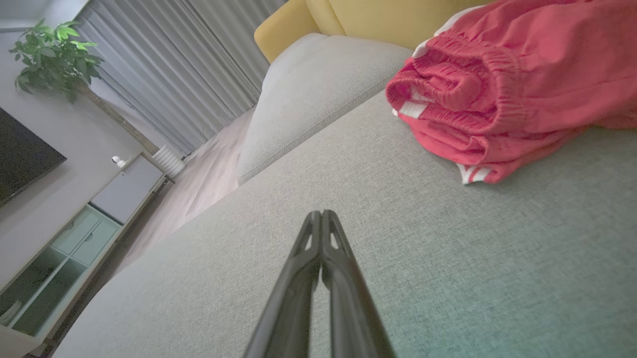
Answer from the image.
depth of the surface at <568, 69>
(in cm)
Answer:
13.1 cm
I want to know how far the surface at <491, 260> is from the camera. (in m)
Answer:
0.133 m
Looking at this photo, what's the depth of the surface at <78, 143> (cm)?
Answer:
242.6 cm
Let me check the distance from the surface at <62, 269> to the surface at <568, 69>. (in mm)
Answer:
2592 mm
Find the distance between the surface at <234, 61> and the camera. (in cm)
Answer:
325.6 cm
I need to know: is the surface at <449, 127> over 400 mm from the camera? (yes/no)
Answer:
no
